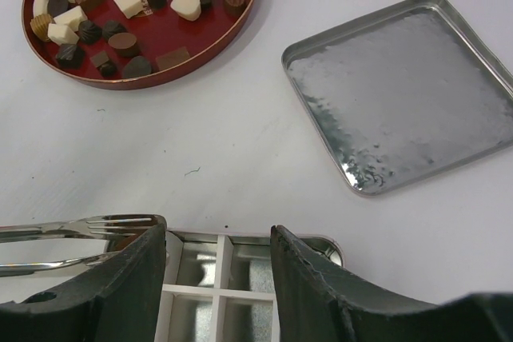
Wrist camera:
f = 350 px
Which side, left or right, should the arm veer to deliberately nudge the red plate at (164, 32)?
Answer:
left
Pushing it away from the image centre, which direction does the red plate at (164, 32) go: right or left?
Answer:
left
